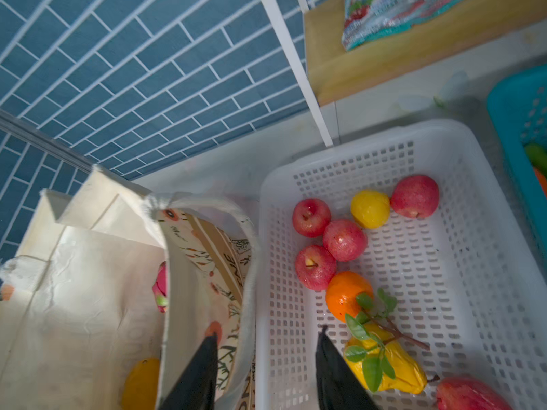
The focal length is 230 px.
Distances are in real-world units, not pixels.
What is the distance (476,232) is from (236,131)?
54.7cm

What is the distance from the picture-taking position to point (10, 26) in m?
0.417

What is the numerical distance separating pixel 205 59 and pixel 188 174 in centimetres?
29.4

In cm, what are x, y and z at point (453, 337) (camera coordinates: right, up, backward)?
(21.7, -15.1, -28.6)

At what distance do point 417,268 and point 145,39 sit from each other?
59.5 cm

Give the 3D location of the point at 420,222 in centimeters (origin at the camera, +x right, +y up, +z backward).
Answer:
(21.3, -2.5, -34.9)

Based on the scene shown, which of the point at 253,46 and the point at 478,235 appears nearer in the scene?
the point at 478,235

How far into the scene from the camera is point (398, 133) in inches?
12.21

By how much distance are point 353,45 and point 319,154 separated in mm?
131

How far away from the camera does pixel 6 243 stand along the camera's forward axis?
55.0 cm

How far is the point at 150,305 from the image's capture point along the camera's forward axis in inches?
14.74

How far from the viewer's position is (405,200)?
0.322 metres

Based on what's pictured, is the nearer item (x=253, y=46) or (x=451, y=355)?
(x=451, y=355)

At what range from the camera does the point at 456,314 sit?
293mm

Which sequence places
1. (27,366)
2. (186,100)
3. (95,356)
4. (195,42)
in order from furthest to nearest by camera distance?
(186,100), (195,42), (95,356), (27,366)

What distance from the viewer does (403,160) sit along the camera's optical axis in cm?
33.4

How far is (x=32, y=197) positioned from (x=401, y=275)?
2.998 feet

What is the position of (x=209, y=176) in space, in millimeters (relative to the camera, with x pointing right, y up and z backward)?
(-175, 70, -621)

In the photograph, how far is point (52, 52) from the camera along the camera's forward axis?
0.457m

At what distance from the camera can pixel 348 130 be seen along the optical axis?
0.476 m

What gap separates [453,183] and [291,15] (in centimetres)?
35.3

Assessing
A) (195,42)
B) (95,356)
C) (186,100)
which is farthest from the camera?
(186,100)
